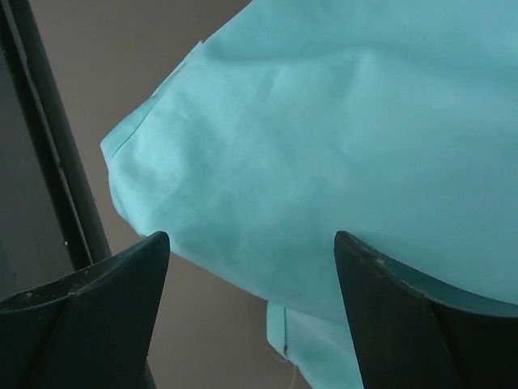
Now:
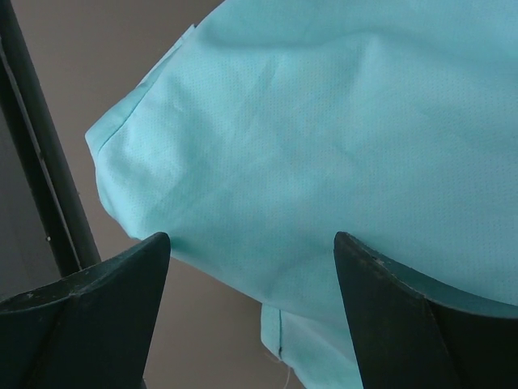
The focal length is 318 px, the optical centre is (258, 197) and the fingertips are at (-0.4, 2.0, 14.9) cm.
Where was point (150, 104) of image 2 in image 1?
[158, 114]
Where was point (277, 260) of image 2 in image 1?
[277, 258]
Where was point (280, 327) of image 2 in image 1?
[285, 326]
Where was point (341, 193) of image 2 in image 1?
[339, 193]
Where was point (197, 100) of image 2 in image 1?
[201, 108]
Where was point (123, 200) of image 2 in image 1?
[132, 202]
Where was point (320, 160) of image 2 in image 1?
[318, 162]
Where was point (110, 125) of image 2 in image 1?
[122, 133]
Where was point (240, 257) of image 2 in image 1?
[241, 254]
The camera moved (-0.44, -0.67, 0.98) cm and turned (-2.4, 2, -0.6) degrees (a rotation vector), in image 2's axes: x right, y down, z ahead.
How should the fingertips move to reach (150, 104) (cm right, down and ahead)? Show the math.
Match in image 1: (158, 114)
Lens distortion: small
With the camera's turn undone = (158, 114) rotated by (2.4, -2, 0.6) degrees = (145, 97)
Parallax in y = 97 - 104 = -7 px, too small to triangulate
Estimated depth ≈ 17.4 cm
Right of the camera = (x - centre x) * depth / focal length = (150 - 258) * 17.4 / 318 = -5.9 cm
Down from the camera = (y - centre y) * depth / focal length = (104 - 197) * 17.4 / 318 = -5.1 cm
Offset = (right, down, depth) - fingertips = (-5.9, -5.1, 17.4) - (-0.4, 2.0, 14.9) = (-5.5, -7.1, 2.5) cm
Is that point where the fingertips would close? no
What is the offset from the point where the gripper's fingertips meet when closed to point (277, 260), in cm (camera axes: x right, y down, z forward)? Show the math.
Match in image 1: (277, 258)
Lens distortion: small
With the camera's turn undone = (277, 258) rotated by (2.4, -2, 0.6) degrees = (265, 244)
Parallax in y = 244 - 260 = -16 px
Pixels from centre = 244 - 197 = 47 px
Depth = (focal length * move down - pixels from centre * move ahead) / parallax = (318 * (-0.67) - 47 * 0.98) / (-16) = (-213.06 - 46.06) / (-16) = -259.12 / (-16) = 16.2 cm
Right of the camera = (x - centre x) * depth / focal length = (277 - 258) * 16.2 / 318 = 1.0 cm
Down from the camera = (y - centre y) * depth / focal length = (260 - 197) * 16.2 / 318 = 3.2 cm
Offset = (right, down, depth) - fingertips = (1.0, 3.2, 16.2) - (-0.4, 2.0, 14.9) = (1.4, 1.2, 1.3) cm
Is that point where the fingertips would close? maybe
